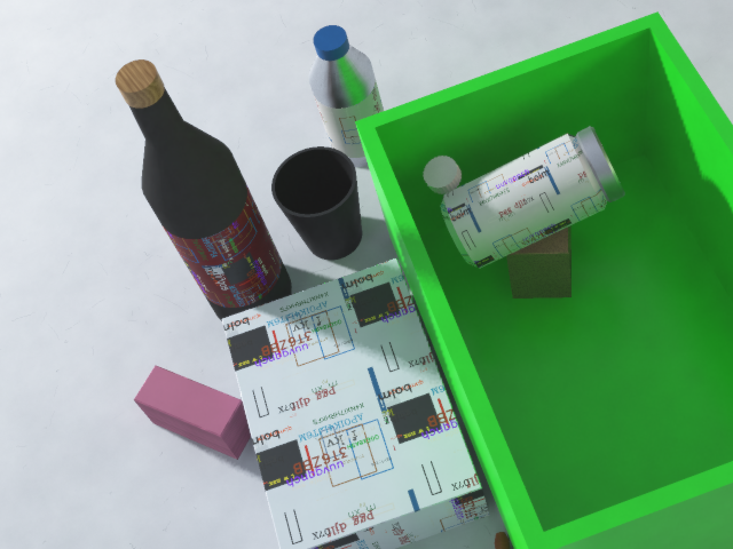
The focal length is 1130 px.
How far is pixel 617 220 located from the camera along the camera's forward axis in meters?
1.004

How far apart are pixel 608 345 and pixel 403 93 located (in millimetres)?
350

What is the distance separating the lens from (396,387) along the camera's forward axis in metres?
0.893

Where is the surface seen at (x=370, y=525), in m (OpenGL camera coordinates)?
(0.003, -0.187, -0.838)

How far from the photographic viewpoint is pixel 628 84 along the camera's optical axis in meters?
0.946

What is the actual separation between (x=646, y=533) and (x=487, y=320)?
0.292 metres

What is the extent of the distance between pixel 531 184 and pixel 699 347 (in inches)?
8.00

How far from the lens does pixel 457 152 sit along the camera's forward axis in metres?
0.952

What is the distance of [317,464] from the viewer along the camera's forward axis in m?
0.871

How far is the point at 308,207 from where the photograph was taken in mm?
1047

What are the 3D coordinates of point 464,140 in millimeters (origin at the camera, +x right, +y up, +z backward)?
(82, 113, -941)

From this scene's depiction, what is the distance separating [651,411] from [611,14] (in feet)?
1.445

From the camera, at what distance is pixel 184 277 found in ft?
3.486

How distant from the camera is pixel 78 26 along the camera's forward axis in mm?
1270
